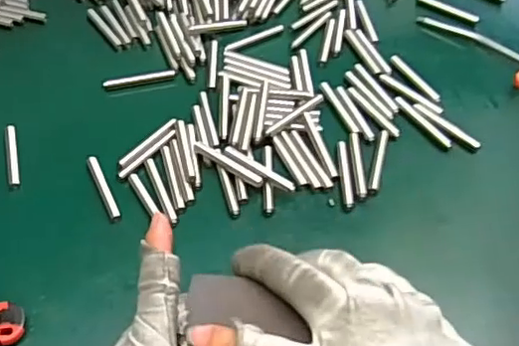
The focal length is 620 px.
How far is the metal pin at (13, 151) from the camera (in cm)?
45.6
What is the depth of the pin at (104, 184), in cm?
43.4
